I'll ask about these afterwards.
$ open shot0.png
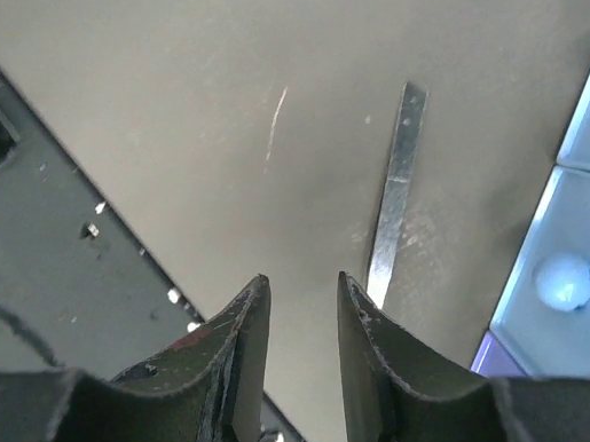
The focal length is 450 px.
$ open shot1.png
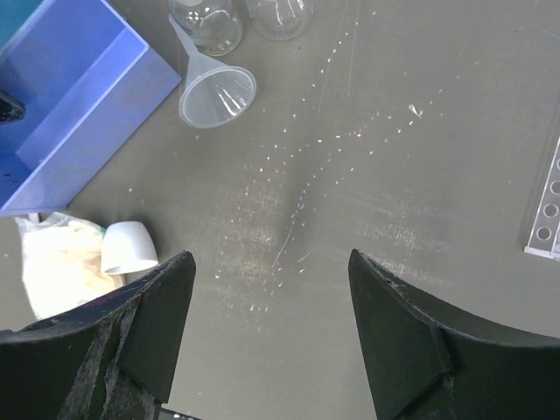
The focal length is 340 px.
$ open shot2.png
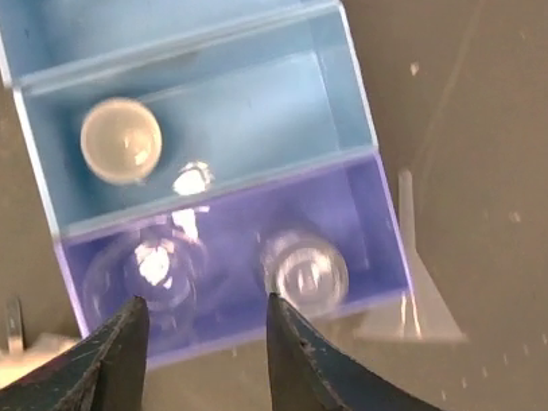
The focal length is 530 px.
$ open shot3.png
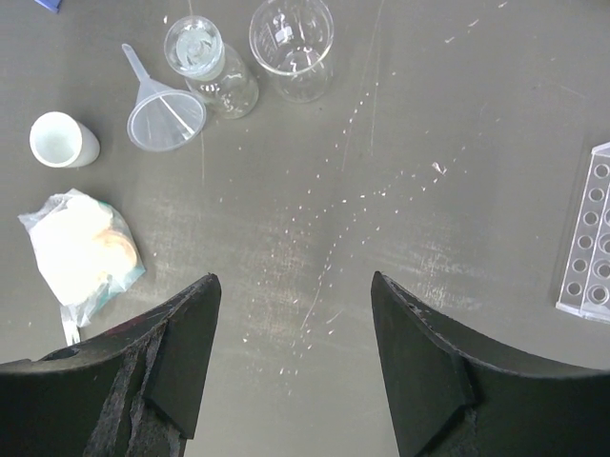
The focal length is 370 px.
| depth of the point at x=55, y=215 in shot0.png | 17.4 centimeters. |
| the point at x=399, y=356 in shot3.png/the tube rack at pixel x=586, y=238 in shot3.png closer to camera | The point at x=399, y=356 in shot3.png. |
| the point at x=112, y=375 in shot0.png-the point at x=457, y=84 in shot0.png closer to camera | The point at x=457, y=84 in shot0.png. |
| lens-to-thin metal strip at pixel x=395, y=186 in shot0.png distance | 17.3 centimeters. |
